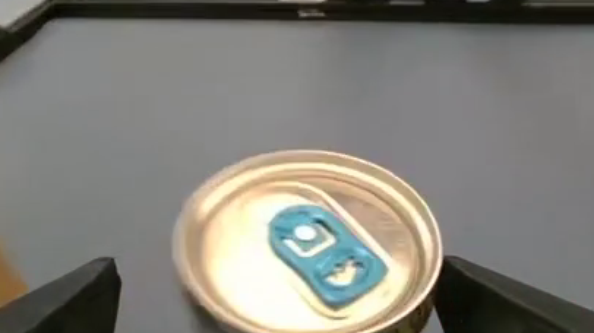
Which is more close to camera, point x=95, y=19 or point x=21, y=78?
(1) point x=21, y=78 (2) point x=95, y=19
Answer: 1
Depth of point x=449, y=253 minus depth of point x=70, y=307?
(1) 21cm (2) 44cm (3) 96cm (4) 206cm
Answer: 1
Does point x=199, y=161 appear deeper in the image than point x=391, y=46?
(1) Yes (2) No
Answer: 2
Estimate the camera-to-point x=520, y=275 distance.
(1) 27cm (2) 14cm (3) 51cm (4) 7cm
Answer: 1
